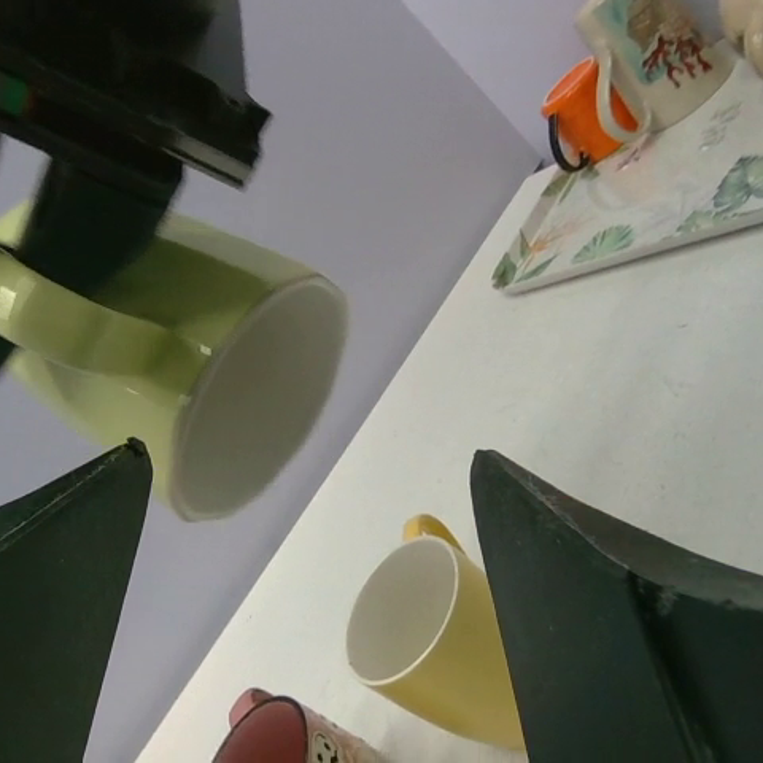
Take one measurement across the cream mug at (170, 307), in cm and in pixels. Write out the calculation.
Actual size: about 6.7 cm
Opposite edges: (74, 426), (230, 235)
Size in the image = sqrt((230 - 74)^2 + (426 - 235)^2) = 247 px
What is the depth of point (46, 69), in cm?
10.7
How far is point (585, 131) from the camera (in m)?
0.69
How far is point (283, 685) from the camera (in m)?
0.53
